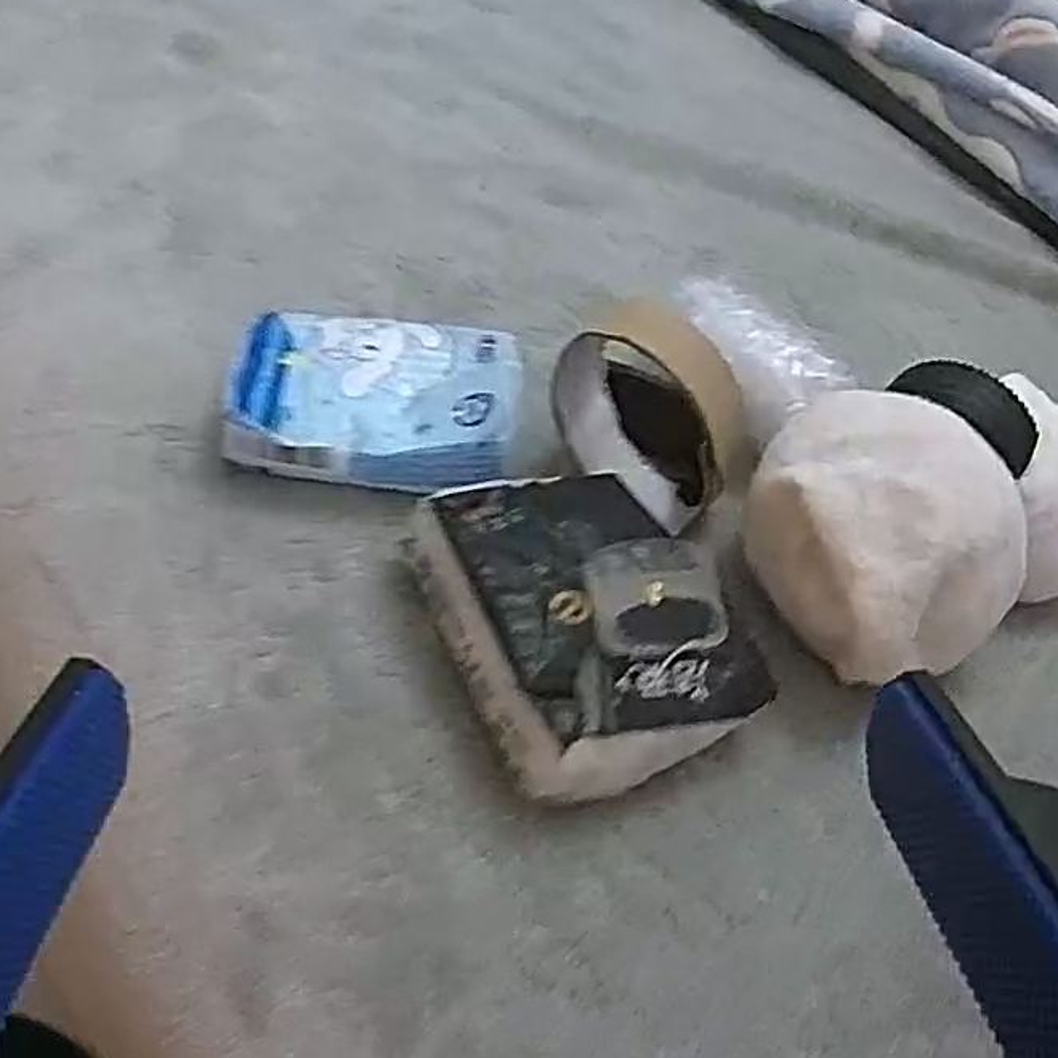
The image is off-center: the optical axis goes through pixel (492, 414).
### xyz of the brown cardboard tape roll relative to the camera, in centimeters, axes x right, y down, z forward.
4.8, 1.6, 24.6

### Roughly where is the blue tissue pack relative to the camera, in centimeters? Use x right, y down, z forward for the axes and give x, y, z.
-3.7, 0.0, 24.7

